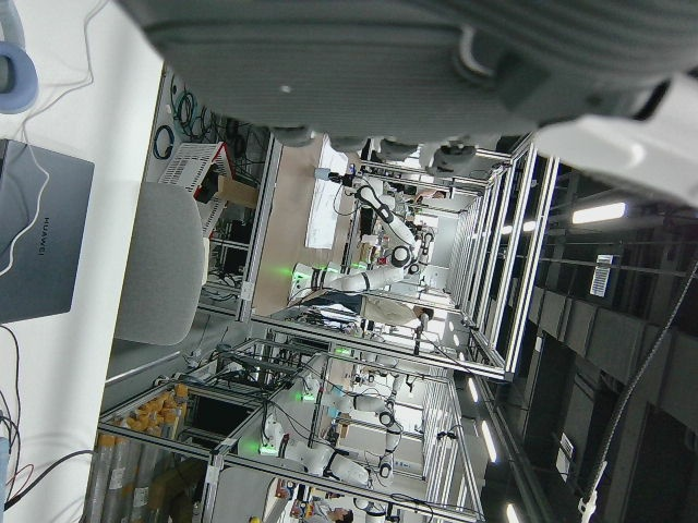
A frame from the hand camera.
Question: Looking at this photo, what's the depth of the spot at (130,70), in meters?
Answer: 0.999

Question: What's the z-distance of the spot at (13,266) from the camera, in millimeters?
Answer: 883

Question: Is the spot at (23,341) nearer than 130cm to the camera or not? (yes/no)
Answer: Yes.

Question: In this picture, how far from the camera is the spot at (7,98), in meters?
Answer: 0.789

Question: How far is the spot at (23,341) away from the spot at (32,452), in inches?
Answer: 9.0

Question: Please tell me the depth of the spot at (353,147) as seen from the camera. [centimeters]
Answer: 18.7

